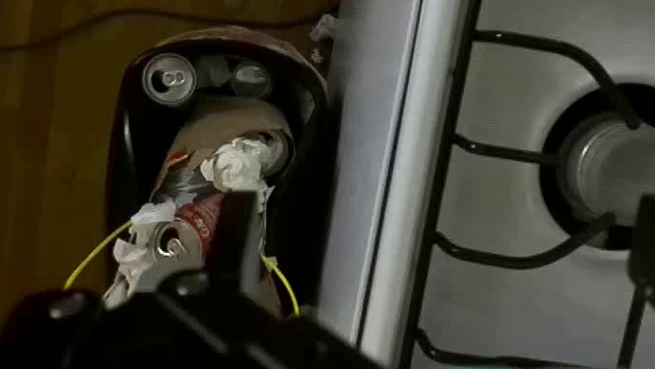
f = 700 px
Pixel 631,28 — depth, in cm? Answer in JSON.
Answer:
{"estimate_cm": 39.5}
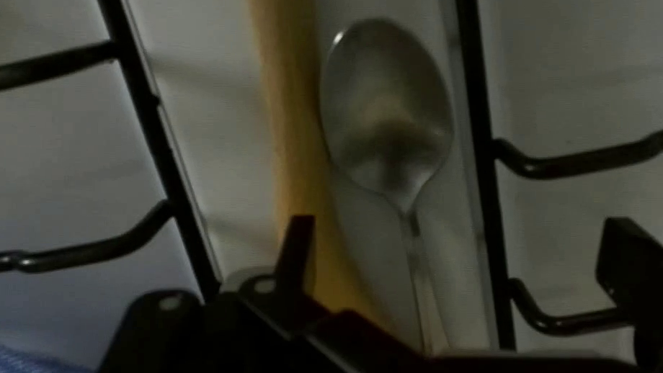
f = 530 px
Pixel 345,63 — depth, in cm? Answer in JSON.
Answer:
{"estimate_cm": 17.0}
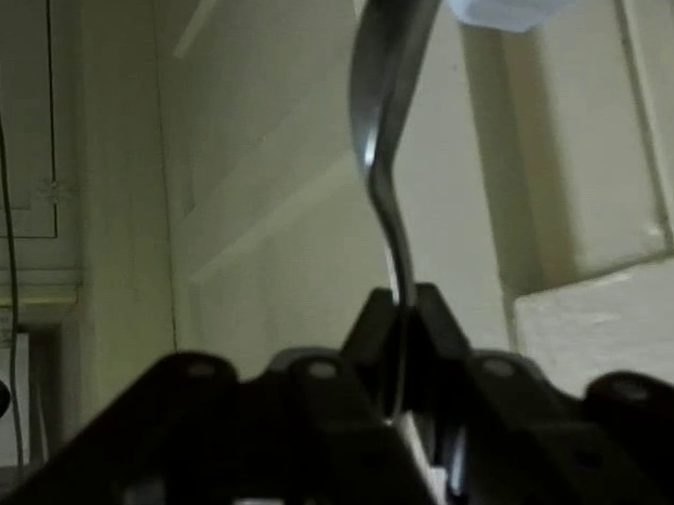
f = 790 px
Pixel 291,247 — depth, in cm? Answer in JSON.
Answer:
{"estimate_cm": 86.0}
